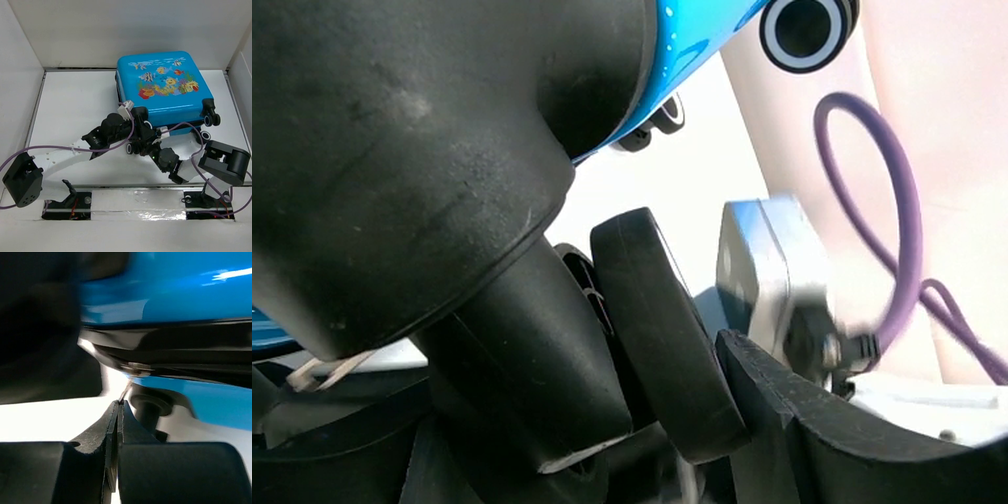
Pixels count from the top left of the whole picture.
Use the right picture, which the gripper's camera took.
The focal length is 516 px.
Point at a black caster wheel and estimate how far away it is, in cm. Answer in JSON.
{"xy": [661, 343], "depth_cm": 9.8}
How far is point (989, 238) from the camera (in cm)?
58.4
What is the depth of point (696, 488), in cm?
16.6
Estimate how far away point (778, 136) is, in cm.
65.6
